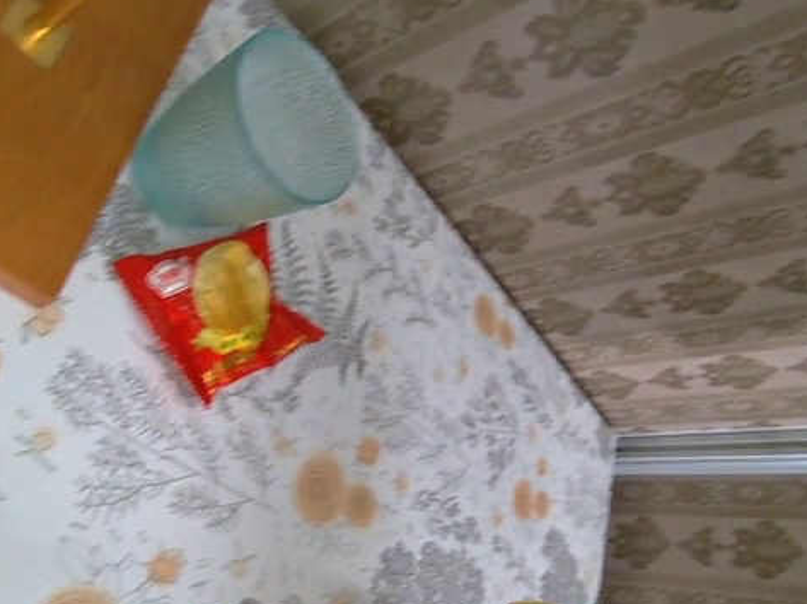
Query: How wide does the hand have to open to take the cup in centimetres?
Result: 7.2
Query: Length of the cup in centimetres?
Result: 11.3
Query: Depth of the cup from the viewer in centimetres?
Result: 27.0
